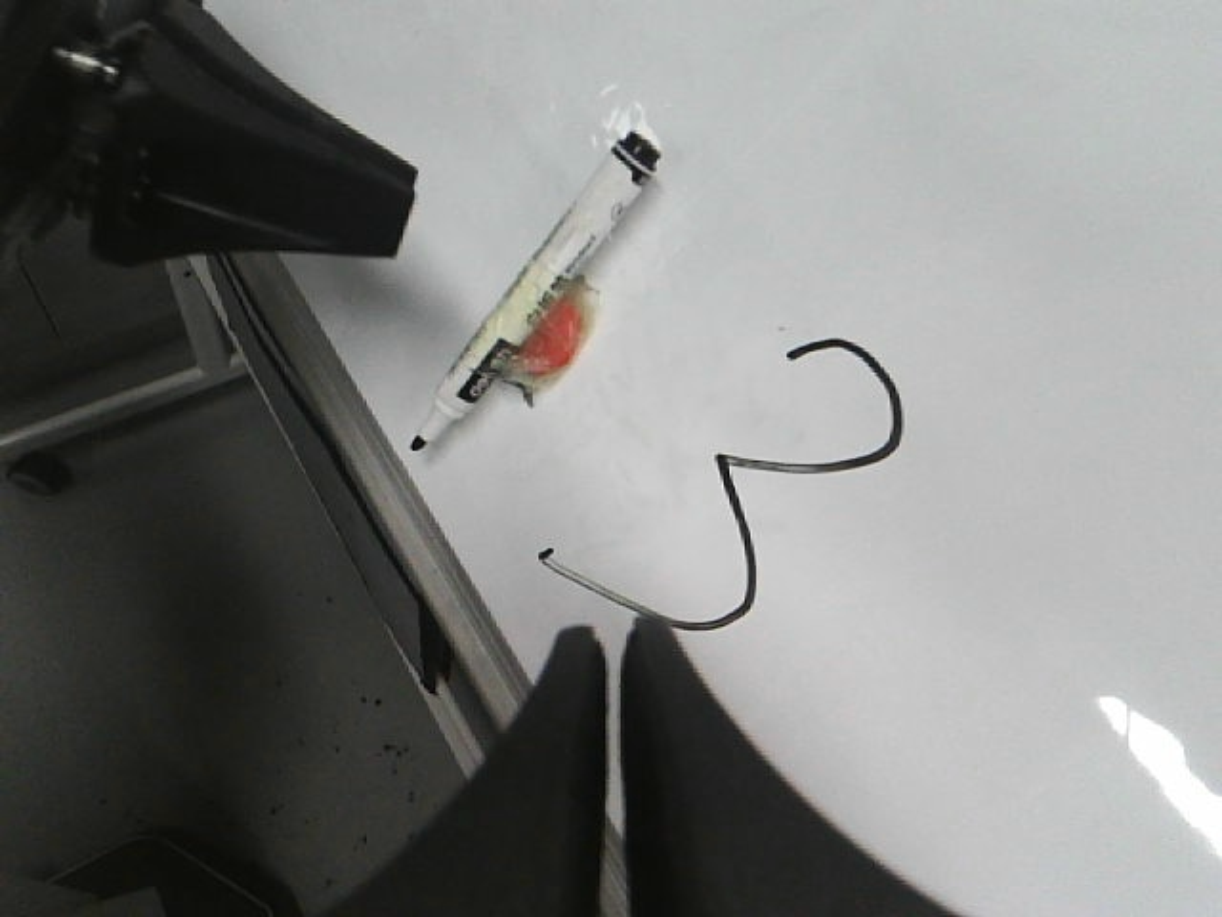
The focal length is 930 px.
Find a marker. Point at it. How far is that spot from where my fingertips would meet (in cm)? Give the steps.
Where the fingertips would meet: pixel (624, 692), depth ≈ 11.7 cm
Marker: pixel (631, 163), depth ≈ 30.1 cm
Forward = object depth - fingertip depth = 30.1 - 11.7 = 18.4 cm
Right of the fingertips ≈ 0.3 cm
Down from the fingertips ≈ -12.0 cm
Distance = √(forward² + right² + down²) = √(18.4² + 0.3² + (-12.0)²) = 22.0 cm
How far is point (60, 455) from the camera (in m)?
1.319
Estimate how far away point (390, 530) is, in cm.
36.6
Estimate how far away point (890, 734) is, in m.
0.274
